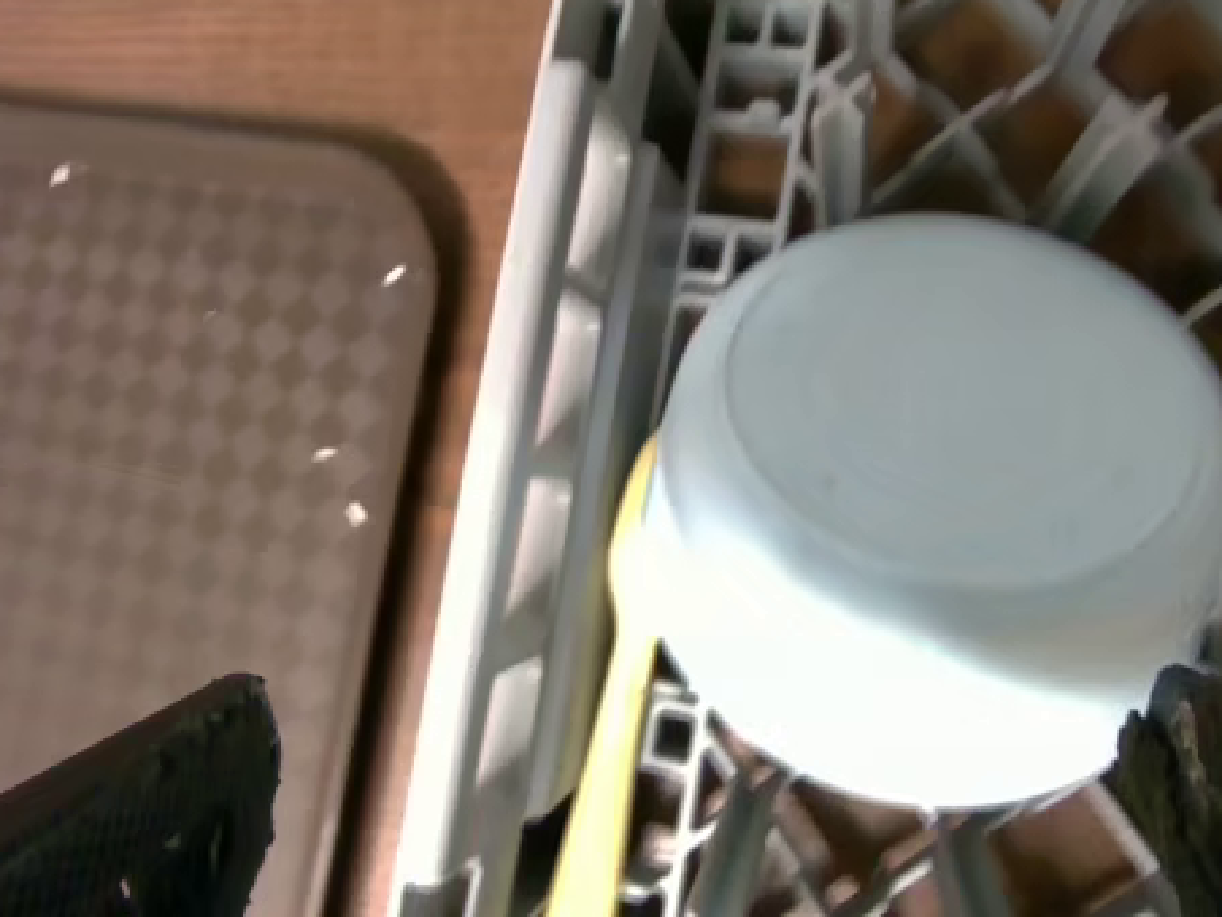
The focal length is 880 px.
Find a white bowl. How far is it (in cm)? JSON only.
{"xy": [944, 526], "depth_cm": 13.5}
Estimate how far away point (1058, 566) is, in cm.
13.1
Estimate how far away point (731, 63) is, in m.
0.248
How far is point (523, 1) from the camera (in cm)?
27.9
